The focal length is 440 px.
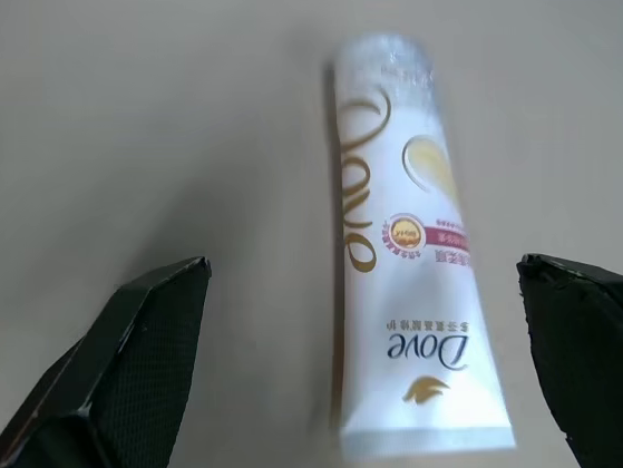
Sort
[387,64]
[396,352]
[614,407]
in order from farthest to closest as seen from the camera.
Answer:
[387,64]
[396,352]
[614,407]

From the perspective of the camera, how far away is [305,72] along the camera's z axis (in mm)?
210

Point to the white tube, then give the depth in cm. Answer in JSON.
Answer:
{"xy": [405, 264], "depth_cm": 14.4}

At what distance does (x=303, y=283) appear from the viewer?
0.15 m

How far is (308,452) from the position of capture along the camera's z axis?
4.95 inches

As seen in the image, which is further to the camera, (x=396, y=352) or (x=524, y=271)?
(x=396, y=352)

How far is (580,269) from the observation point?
82 millimetres

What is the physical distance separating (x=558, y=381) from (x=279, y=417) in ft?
0.25

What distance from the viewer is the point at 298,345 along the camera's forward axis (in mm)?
142

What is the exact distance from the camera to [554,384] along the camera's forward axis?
0.08m

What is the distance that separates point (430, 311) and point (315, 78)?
0.13 metres

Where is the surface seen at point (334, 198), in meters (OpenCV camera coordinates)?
(0.010, -0.014, 0.178)

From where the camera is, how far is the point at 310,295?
15.2 centimetres

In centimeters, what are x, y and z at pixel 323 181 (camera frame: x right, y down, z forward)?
(0.5, -2.2, 18.0)

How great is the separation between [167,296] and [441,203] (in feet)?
0.37

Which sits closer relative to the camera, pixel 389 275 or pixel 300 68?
pixel 389 275

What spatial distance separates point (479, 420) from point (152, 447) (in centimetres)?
9.7

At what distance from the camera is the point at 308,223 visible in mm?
168
